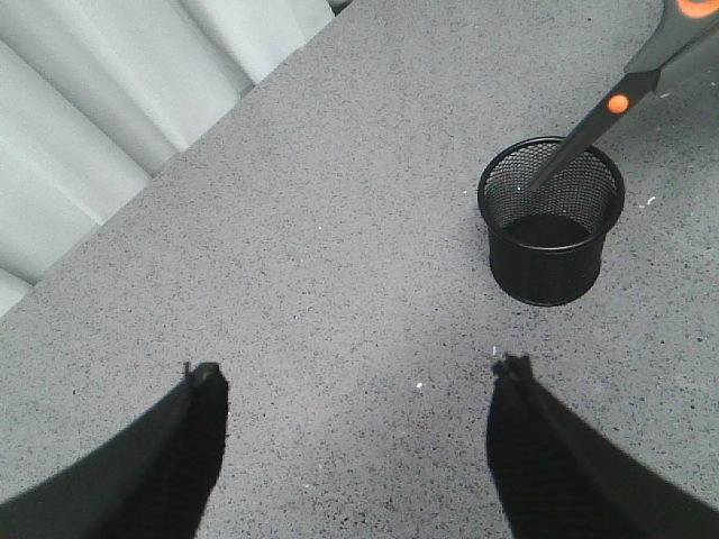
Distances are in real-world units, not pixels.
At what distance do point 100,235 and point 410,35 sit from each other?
386 mm

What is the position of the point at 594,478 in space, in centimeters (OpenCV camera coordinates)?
(3.1, 3.1, 7.5)

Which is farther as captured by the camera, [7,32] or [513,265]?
[7,32]

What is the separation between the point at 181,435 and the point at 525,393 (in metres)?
0.059

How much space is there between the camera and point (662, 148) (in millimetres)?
464

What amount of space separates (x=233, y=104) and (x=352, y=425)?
38.1 centimetres

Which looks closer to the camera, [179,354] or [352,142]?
[179,354]

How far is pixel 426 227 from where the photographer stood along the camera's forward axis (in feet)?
1.576

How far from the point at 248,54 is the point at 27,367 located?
37.8 centimetres

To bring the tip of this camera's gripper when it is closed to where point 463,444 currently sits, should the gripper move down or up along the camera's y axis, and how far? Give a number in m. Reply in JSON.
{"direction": "down", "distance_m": 0.104}

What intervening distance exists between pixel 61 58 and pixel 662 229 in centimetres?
51.5

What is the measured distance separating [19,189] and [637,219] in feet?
1.737

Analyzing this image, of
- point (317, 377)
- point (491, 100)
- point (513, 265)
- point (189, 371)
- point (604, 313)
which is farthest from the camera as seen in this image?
point (491, 100)

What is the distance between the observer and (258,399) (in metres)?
0.438

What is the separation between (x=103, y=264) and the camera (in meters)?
0.543

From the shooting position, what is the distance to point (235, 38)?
584 millimetres

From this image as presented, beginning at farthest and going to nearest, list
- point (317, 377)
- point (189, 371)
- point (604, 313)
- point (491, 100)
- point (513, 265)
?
point (491, 100) → point (189, 371) → point (317, 377) → point (604, 313) → point (513, 265)

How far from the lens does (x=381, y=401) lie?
41.5 centimetres

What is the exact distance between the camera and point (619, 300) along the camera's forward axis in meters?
0.411

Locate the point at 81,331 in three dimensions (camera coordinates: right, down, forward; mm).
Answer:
(-255, 77, 510)

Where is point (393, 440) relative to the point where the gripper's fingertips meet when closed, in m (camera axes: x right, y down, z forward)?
(0.024, 0.106, 0.283)

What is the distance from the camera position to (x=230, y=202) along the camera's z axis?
0.546 meters

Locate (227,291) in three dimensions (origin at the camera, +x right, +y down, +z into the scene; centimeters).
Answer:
(-11.9, 3.9, 49.5)

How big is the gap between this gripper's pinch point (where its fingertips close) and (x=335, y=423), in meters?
0.315

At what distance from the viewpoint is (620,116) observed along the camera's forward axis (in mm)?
297

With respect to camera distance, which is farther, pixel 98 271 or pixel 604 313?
pixel 98 271

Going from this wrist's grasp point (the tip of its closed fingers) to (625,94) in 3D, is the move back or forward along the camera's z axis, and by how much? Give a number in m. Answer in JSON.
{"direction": "forward", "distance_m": 0.176}
